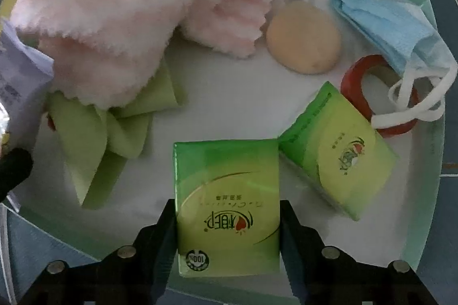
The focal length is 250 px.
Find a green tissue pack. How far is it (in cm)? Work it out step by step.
Pixel: (227, 203)
Endpoints: (175, 209), (279, 207)
Apparent size = √((279 - 175)² + (209 - 207)²) = 104 px
True size ≈ 4.8 cm
Depth = focal length × true size / apparent size = 250 × 4.8 / 104 = 11.5 cm
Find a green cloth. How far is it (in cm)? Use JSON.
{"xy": [105, 135], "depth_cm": 12.4}
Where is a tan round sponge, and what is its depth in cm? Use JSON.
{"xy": [304, 43], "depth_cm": 13.9}
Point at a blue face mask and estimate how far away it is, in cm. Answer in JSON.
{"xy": [390, 31], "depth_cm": 9.8}
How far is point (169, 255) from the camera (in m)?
0.09
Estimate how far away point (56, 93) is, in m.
0.11
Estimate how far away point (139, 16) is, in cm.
9.7
